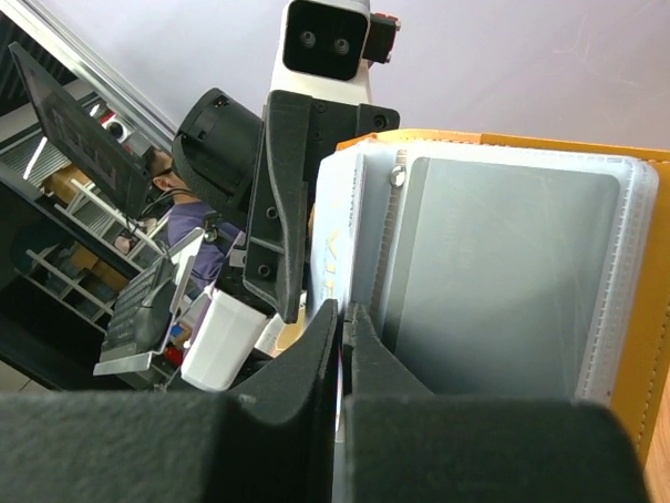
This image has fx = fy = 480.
**Question:** Can you tell how far the point at (152, 340) is from the camera, in m? Round it. Number only.
**Answer:** 0.60

**Question:** does the point at (24, 209) exceed 5 meters in distance from the camera
**Answer:** no

**Question:** Is it more than 0.2 meters from the camera to the point at (666, 321)?
**Answer:** no

**Question:** Say the depth of the point at (584, 308). In m, please. Round it. Number only.
**Answer:** 0.11

**Question:** what is distance of the point at (342, 278) to the camera
In m, please. Round it. Number only.
**Answer:** 0.14

**Question:** I'm trying to tell which is farther from the camera, the point at (339, 10) or the point at (432, 266).
**Answer:** point at (339, 10)

**Question:** In three-dimensional space, how far apart are the point at (666, 321) and the point at (432, 266), in m? Round it. Number only.
**Answer:** 0.06

